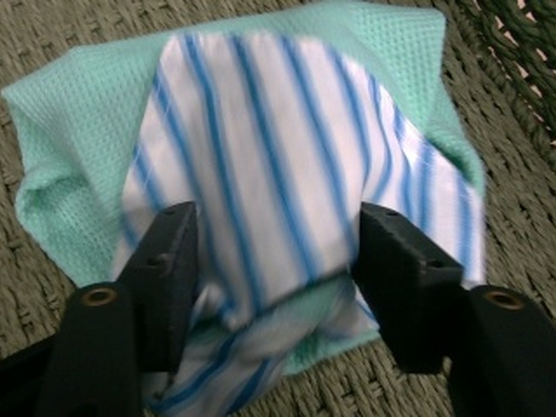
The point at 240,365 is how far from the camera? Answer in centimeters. 9.2 cm
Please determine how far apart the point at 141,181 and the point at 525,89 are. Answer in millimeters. 160 mm
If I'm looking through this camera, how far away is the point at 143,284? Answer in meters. 0.067 m
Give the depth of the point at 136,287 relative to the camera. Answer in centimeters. 6.7 cm
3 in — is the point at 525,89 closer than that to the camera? No
